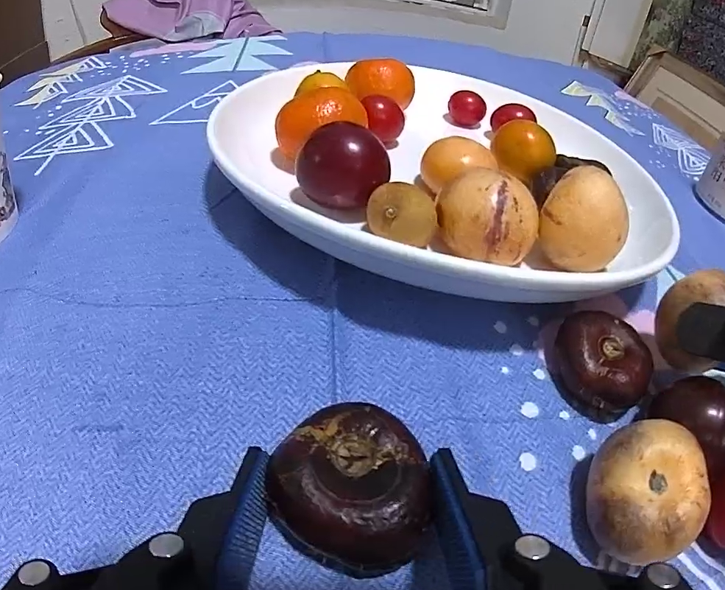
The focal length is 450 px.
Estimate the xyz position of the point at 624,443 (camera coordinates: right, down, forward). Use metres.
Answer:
(0.077, 0.040, 0.111)

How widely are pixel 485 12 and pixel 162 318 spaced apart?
4.938 feet

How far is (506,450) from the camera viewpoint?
136 mm

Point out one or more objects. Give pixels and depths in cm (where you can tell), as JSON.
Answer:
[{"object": "tan round fruit", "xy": [708, 288], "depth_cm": 13.3}, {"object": "white oval plate", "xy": [635, 263]}, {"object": "dark brown water chestnut", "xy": [352, 484]}, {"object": "purple cloth", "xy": [186, 9], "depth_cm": 82.7}, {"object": "dark plum", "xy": [698, 418], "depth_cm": 11.7}]

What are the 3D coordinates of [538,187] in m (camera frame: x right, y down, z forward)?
(0.089, -0.056, 0.214)

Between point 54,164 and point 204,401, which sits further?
point 54,164

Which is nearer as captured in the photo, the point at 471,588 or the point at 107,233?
the point at 471,588

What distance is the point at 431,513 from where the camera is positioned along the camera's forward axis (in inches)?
4.08

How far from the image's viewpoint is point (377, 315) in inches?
6.74

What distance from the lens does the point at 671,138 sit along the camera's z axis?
1.480ft

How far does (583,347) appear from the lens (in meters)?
0.150

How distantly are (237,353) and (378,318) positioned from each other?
0.178 feet

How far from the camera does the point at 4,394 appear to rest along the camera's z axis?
122 mm

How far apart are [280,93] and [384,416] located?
0.225m

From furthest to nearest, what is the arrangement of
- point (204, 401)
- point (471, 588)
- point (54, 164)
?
1. point (54, 164)
2. point (204, 401)
3. point (471, 588)

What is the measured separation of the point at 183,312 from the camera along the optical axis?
0.161 m

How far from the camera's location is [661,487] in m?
0.099

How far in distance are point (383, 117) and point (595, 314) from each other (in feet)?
0.517
